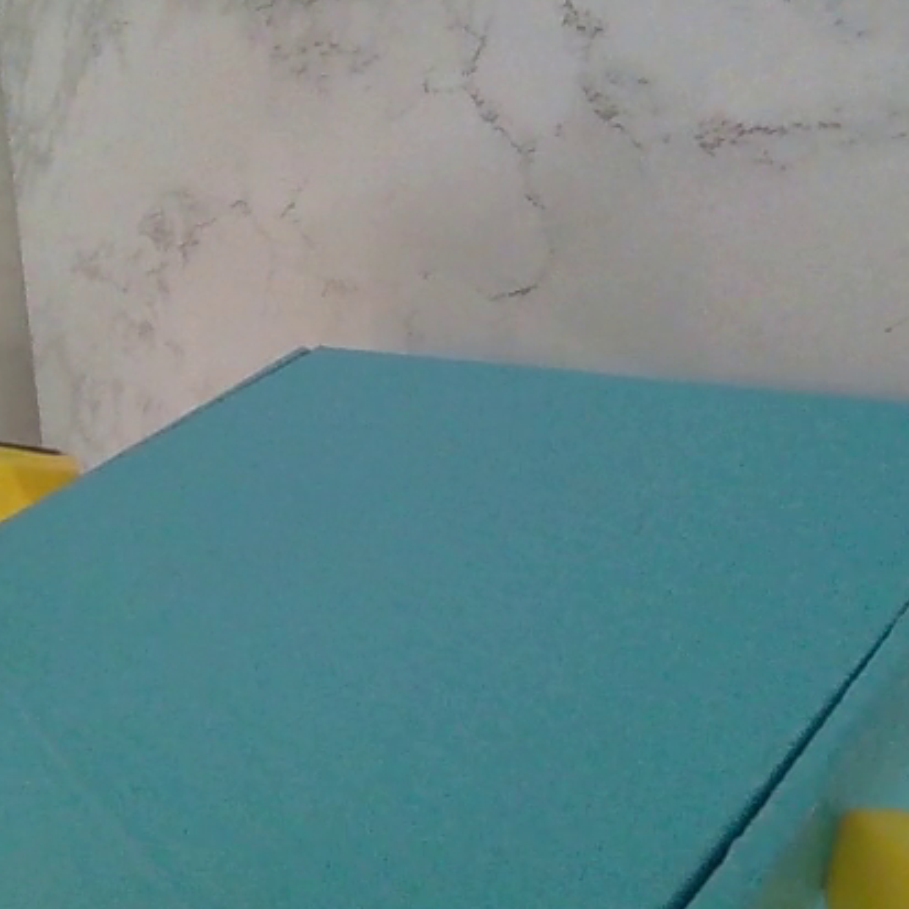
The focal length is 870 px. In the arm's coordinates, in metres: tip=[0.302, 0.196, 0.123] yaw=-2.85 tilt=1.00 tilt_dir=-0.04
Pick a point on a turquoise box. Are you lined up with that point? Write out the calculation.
Turquoise box: pixel (423, 696)
Where the gripper would land if lowered straight down: (396, 850)
Offset right in the image ≈ -0.014 m (as if seen from straight overhead; perspective puts the point's pixel right of the landing spot)
Offset up in the image ≈ 0.010 m
Image right, in the arm's axes = (cos(yaw), sin(yaw)) = (cos(-2.85), sin(-2.85)) = (-0.958, -0.287)
Image up, in the arm's axes = (-sin(yaw), cos(yaw)) = (0.287, -0.958)
Move = offset right * image right + offset up * image up = -0.014 * (-0.958, -0.287) + 0.010 * (0.287, -0.958) = (0.016, -0.006) m
Goal = tip + move = (0.302, 0.196) + (0.016, -0.006) = (0.318, 0.190) m
Length of the move = sqrt(0.016^2 + (-0.006)^2) = 0.017 m
Lined up (within 0.02 m)? 0.017 < 0.02, so yes
